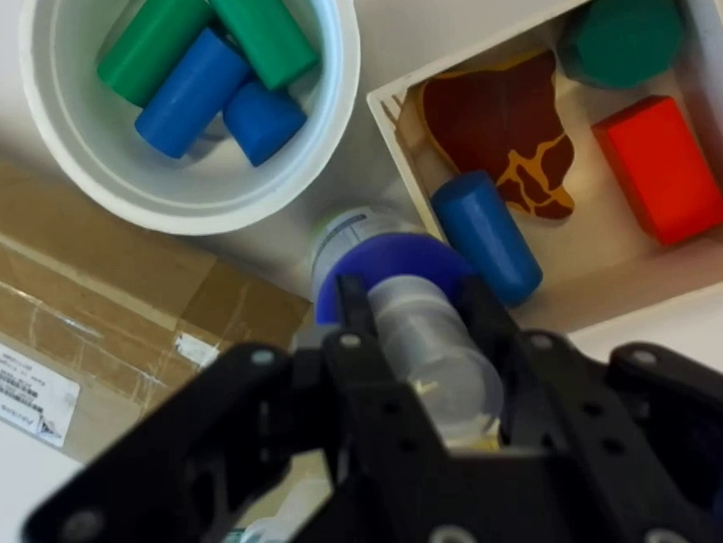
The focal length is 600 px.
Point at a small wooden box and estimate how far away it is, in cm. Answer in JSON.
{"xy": [617, 276], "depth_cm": 29.5}
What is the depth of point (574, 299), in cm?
29.1
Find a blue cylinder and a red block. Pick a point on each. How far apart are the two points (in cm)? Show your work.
Blue cylinder: at (204, 82), depth ≈ 29.1 cm
Red block: at (654, 156), depth ≈ 27.7 cm
Offset in the image plane ≈ 21.1 cm
Depth offset = 29.1 - 27.7 = 1.4 cm
Straight-line distance = √(offset in the image plane² + depth offset²) = √(21.1² + 1.4²) = 21.1 cm
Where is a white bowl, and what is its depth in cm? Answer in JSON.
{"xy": [199, 195], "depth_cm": 29.6}
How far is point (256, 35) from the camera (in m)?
0.28
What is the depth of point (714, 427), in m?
0.10
